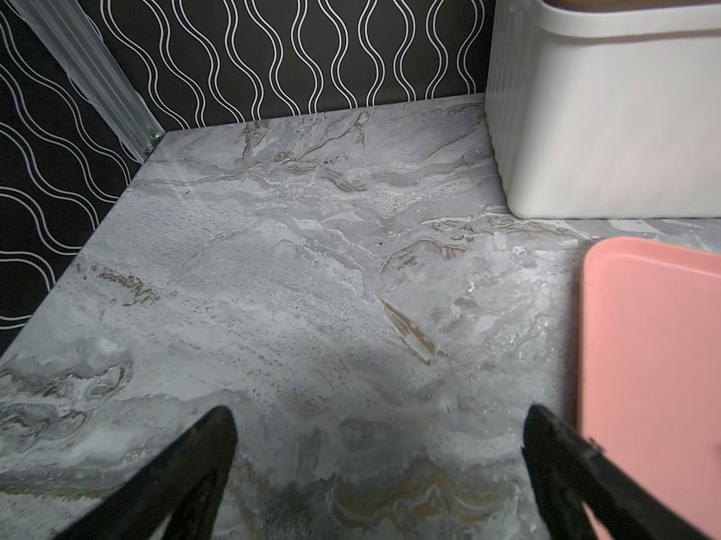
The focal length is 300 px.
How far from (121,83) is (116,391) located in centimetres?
36.2

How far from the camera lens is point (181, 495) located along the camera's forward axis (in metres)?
0.08

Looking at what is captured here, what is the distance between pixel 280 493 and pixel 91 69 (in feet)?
1.45

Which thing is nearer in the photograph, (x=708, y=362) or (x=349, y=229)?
(x=708, y=362)

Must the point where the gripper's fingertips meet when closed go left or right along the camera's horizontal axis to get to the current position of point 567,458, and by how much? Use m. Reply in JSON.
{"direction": "right", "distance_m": 0.045}

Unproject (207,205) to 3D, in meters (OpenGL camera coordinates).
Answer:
(-0.150, 0.061, -0.307)

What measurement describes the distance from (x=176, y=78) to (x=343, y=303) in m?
0.38

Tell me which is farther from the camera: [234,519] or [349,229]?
[349,229]

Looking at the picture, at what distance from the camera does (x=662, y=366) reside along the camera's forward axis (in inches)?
6.10

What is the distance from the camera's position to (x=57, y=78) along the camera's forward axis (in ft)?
1.02

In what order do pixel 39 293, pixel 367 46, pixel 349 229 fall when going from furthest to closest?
pixel 367 46 → pixel 39 293 → pixel 349 229

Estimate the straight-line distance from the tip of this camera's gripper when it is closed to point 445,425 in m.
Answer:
0.08

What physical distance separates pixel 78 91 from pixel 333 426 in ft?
1.35

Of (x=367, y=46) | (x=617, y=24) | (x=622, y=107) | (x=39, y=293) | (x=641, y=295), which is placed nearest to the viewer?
(x=617, y=24)

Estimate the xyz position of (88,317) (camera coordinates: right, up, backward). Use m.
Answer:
(-0.203, -0.033, -0.243)

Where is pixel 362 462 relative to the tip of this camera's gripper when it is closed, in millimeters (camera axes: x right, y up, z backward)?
(-5, -45, -60)

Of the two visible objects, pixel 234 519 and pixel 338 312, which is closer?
pixel 234 519

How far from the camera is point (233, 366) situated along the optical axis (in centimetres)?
20.0

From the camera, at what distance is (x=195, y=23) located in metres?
0.36

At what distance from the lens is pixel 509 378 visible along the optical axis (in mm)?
168

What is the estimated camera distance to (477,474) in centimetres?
14.6

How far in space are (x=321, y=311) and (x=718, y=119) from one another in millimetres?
252

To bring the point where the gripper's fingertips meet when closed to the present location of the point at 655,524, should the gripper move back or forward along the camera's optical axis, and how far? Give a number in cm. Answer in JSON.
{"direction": "back", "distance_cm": 4.3}

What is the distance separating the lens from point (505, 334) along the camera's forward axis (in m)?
0.18

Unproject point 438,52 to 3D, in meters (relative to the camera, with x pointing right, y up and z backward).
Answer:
(0.099, 0.257, -0.363)

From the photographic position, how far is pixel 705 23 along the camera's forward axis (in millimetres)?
117

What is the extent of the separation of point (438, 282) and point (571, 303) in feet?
0.28
